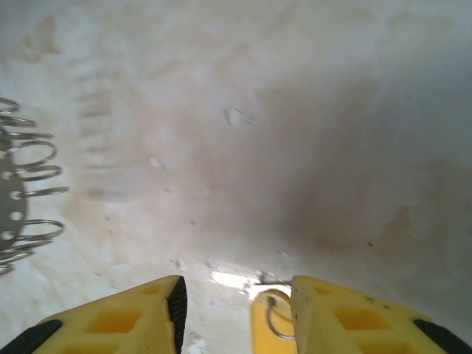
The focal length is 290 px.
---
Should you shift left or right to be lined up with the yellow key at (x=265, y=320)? Right
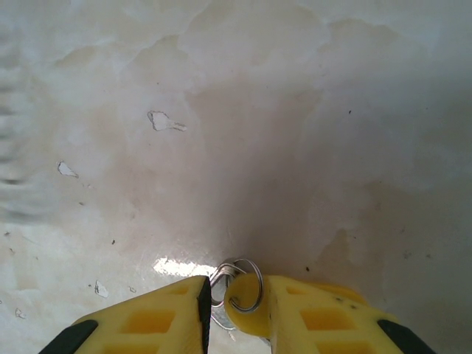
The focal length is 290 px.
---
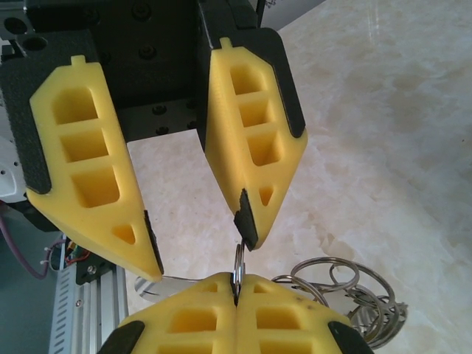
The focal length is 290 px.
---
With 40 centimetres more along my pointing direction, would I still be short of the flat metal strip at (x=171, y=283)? Nope
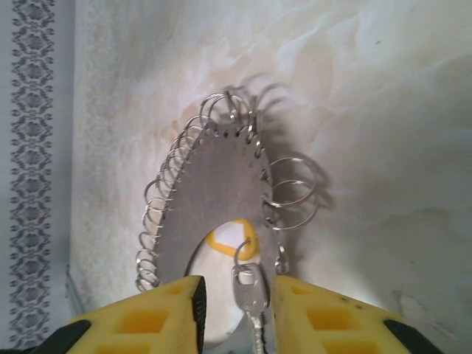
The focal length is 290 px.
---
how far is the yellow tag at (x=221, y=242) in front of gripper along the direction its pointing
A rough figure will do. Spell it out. Six centimetres
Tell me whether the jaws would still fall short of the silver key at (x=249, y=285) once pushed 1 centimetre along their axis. Yep
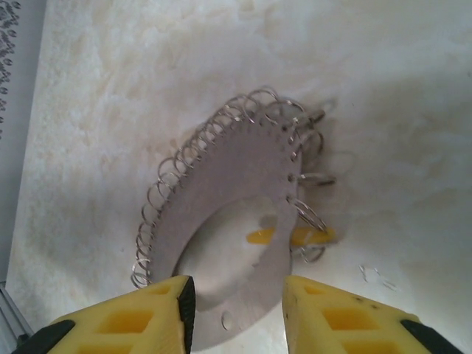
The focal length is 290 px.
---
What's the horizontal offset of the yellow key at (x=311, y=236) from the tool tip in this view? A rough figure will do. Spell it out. Four centimetres right
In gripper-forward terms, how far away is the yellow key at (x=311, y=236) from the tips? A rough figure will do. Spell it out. Five centimetres
